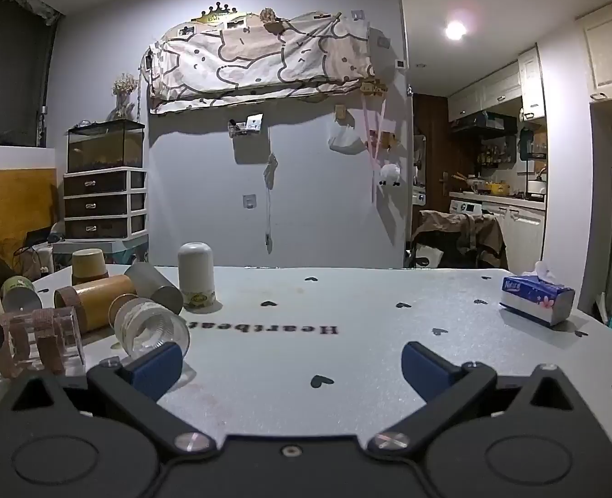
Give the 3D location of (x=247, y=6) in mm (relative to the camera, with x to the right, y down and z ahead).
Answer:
(-253, -1107, 1242)

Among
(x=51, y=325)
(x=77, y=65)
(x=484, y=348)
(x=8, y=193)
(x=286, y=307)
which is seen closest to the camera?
(x=51, y=325)

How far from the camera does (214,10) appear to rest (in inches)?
48.88

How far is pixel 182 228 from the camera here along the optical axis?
1437 mm

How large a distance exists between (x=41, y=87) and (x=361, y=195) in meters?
1.768

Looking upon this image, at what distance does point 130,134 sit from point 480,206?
106.29 inches

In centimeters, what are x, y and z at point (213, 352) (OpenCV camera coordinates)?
(-11.7, 13.1, 40.6)

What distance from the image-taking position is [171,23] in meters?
1.250

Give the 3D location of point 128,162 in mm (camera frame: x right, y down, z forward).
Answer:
(-733, -365, 1243)

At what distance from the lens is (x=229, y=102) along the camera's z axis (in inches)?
51.07

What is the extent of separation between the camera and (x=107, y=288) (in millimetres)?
445

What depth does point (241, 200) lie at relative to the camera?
1418 mm

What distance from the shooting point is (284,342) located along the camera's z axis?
446mm

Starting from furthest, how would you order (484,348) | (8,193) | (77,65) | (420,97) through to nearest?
(420,97) > (77,65) > (8,193) > (484,348)

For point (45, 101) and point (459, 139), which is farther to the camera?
point (459, 139)

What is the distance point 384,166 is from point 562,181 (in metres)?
1.214

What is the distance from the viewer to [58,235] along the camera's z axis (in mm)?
1228

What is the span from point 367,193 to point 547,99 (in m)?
1.478

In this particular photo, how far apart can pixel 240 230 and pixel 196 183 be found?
0.283 meters

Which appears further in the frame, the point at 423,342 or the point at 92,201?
the point at 92,201

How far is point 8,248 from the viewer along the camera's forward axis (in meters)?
1.037

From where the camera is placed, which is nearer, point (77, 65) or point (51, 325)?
point (51, 325)

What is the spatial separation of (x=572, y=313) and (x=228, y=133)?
1.352 m
